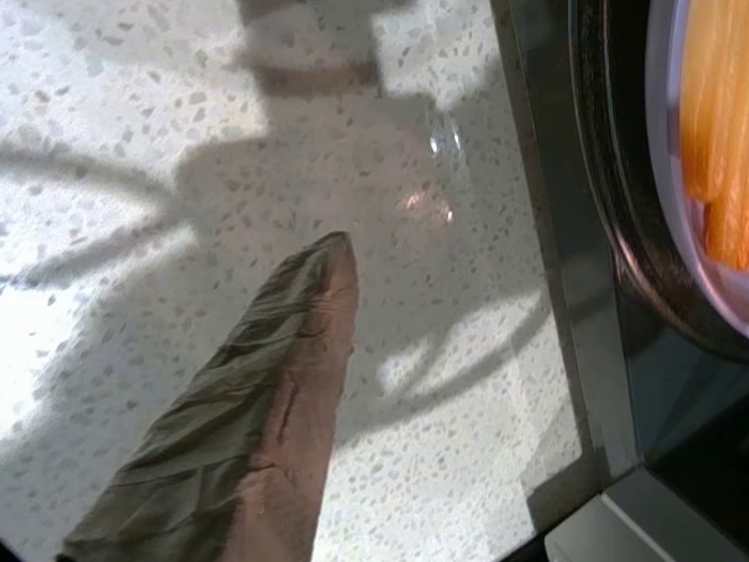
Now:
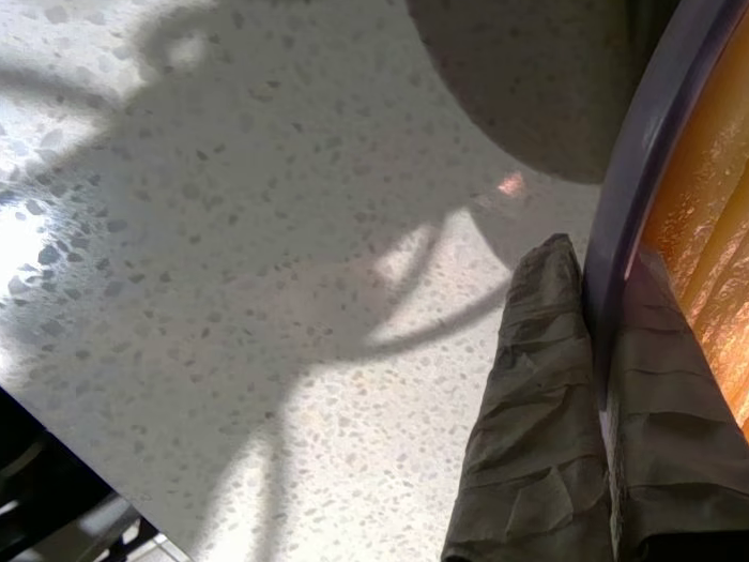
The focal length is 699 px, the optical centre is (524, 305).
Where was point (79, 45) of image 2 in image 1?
out of view
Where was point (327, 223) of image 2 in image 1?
[204, 199]
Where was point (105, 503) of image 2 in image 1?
out of view
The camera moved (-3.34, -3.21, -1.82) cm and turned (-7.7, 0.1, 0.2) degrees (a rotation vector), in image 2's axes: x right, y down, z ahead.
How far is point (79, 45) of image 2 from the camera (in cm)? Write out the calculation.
In image 1: out of view, so can't triangulate
Estimated depth ~ 15.9 cm
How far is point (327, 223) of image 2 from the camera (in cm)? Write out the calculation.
In image 1: (204, 199)
Lens distortion: small
Corrected for the turn = (204, 199) rotated by (7.7, -0.1, -0.2) degrees = (192, 101)
Disparity in x = 192 - 327 = -135 px
Pixels from centre = 192 - 524 = -332 px
Depth = (focal length * move right - pixels from centre * move ahead) / disparity = (699 * (-3.34) - (-332) * (-1.82)) / (-135) = (-2334.66 - 604.24) / (-135) = -2938.9 / (-135) = 21.8 cm
